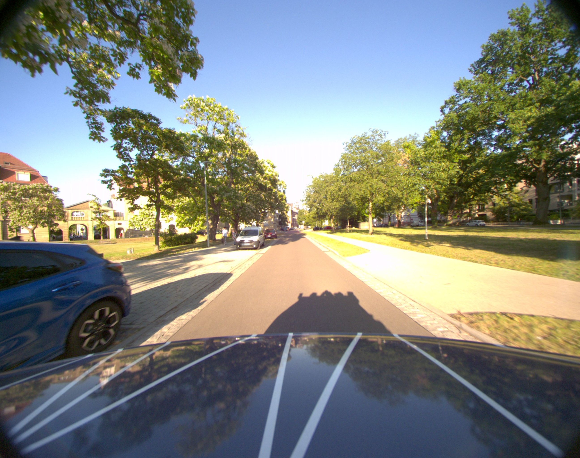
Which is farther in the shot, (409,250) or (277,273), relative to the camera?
(409,250)

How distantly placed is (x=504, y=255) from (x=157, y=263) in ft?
48.3

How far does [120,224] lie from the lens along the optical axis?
64.4 metres

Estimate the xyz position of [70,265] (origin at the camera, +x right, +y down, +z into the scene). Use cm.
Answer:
(-278, 44, 257)

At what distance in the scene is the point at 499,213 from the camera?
148 feet

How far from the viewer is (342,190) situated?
19.0 m

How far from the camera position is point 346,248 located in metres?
14.0

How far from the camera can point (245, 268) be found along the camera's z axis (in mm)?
8890

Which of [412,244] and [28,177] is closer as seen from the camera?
[412,244]

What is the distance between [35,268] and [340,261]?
30.1 feet

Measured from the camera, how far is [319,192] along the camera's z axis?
39.7 metres

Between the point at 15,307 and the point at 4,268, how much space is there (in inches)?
16.1

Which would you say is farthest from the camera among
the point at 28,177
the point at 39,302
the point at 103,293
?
the point at 28,177

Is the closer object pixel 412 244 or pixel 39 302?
pixel 39 302

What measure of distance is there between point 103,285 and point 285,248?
13.8 metres

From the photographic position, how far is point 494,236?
15.2 m

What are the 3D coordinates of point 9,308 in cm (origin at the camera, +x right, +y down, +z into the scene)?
(-265, 73, 192)

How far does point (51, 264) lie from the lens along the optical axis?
2383mm

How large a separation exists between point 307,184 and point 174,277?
3505cm

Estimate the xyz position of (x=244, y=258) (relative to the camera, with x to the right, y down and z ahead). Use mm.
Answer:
(-2669, 1556, 11752)

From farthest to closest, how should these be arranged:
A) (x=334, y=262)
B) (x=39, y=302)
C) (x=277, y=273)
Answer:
(x=334, y=262)
(x=277, y=273)
(x=39, y=302)

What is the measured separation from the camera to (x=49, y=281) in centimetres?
232

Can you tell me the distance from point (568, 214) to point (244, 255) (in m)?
13.0
